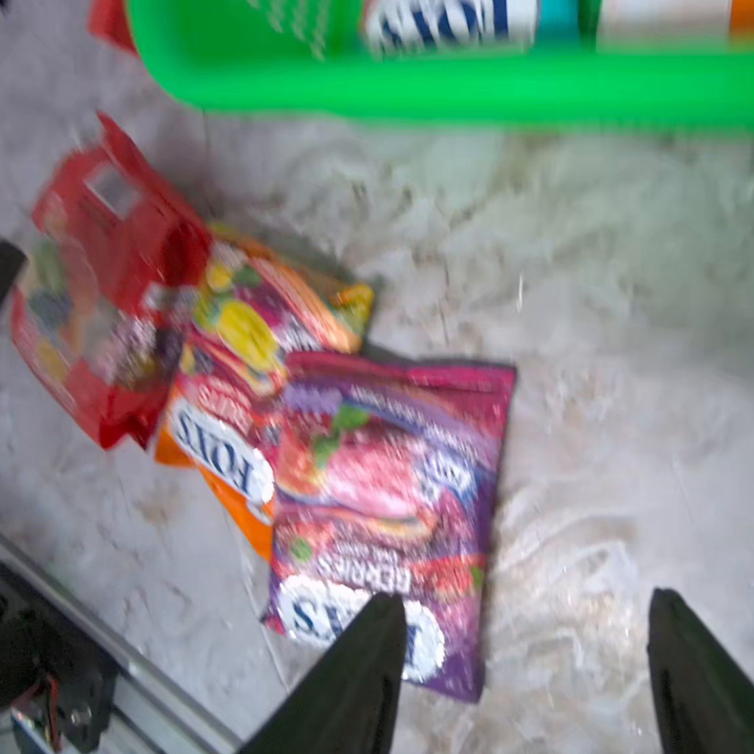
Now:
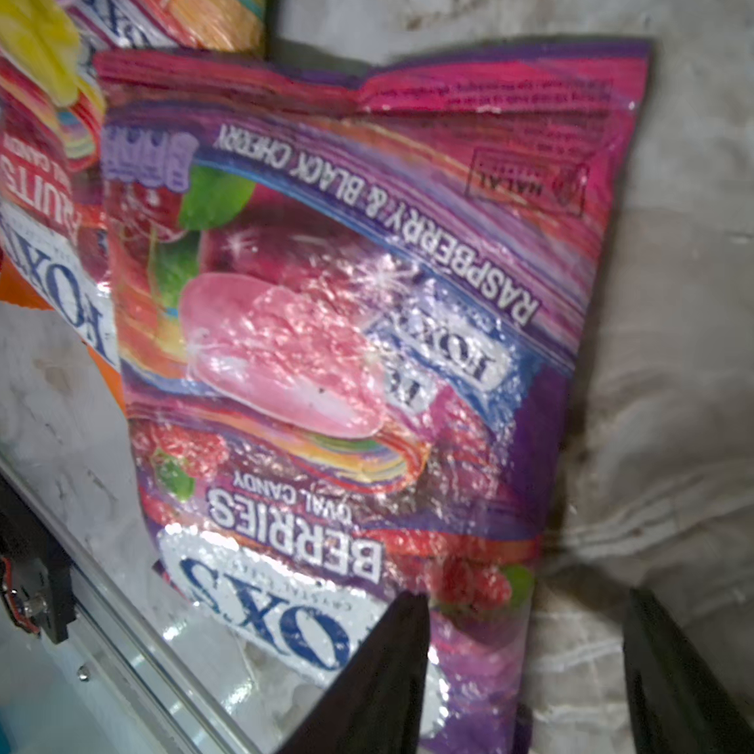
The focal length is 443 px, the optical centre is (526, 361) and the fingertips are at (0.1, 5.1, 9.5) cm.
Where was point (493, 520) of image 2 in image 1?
[467, 549]
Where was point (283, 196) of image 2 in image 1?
[382, 417]
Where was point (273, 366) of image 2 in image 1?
[369, 487]
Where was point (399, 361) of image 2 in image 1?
[425, 481]
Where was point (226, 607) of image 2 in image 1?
[318, 625]
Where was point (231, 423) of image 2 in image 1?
[340, 517]
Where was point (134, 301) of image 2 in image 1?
[299, 461]
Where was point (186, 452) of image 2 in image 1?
[312, 535]
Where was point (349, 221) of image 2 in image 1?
[409, 426]
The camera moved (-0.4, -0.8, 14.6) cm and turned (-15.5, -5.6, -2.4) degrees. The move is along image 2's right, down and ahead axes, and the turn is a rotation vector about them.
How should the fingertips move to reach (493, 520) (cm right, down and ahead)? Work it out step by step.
In image 1: (467, 549)
Lens distortion: small, but non-square pixels can throw off triangulation
Estimated depth ≈ 9.4 cm
Right of the camera ≈ -0.7 cm
Down from the camera ≈ 3.2 cm
Offset = (right, down, depth) − fingertips = (-0.7, 3.2, 9.4) − (0.1, 5.1, 9.5) = (-0.8, -1.9, -0.1) cm
Would the fingertips close on that exact spot? maybe
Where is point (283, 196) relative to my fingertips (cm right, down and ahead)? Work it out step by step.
In image 1: (382, 417)
Lens distortion: small
Without the rotation = (382, 417) rotated by (15.5, 5.6, 2.4) degrees = (429, 291)
Shift in x = 429 − 283 = 146 px
Pixels from centre = 429 − 526 = -97 px
Depth = (focal length × move right − pixels from centre × move ahead) / shift = (443 × (-0.4) − (-97) × 14.6) / 146 = (-177.2 − (-1416.2)) / 146 = 1239 / 146 = 8.5 cm
Right of the camera ≈ -4.7 cm
Down from the camera ≈ -2.9 cm
Offset = (right, down, depth) − fingertips = (-4.7, -2.9, 8.5) − (0.1, 5.1, 9.5) = (-4.8, -8.0, -1.0) cm
Would the fingertips close on that exact spot? no
